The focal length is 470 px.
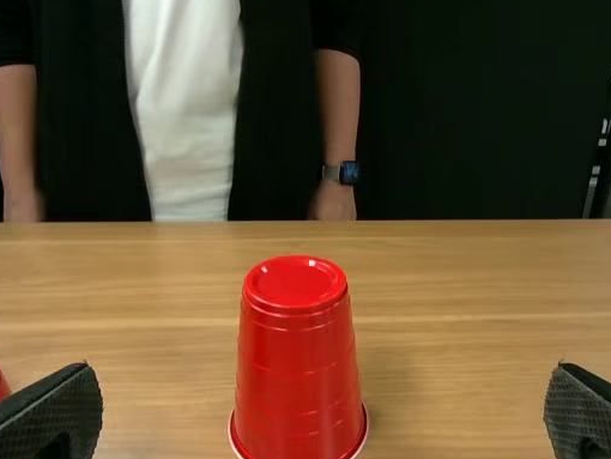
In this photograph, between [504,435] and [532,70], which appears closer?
[504,435]

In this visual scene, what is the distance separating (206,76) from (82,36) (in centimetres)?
15.8

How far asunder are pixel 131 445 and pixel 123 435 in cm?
1.1

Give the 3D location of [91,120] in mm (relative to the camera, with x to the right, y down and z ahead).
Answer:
(-286, -146, 626)

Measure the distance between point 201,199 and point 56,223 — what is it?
0.198 metres

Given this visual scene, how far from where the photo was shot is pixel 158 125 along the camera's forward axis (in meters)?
0.628

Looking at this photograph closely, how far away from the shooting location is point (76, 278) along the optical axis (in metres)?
0.512

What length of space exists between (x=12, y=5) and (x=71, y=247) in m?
0.366

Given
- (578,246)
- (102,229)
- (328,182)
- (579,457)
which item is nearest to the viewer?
(579,457)

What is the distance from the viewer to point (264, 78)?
62.6 cm

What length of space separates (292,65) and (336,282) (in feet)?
1.436

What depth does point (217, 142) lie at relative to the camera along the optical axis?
0.650 metres

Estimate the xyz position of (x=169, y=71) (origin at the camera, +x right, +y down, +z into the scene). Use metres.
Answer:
(-0.175, -0.204, 0.599)

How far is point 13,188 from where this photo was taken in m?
0.717

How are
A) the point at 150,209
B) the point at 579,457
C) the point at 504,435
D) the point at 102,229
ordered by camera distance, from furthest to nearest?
the point at 150,209 → the point at 102,229 → the point at 504,435 → the point at 579,457

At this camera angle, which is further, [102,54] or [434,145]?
[434,145]

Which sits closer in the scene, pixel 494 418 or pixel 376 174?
pixel 494 418

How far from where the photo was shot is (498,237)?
0.590 meters

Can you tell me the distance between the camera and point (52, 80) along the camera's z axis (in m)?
0.612

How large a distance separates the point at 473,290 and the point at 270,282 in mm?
278

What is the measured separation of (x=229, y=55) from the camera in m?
0.610

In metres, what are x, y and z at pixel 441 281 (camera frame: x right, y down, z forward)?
(0.146, 0.055, 0.495)

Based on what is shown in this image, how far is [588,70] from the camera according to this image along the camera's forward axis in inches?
29.87
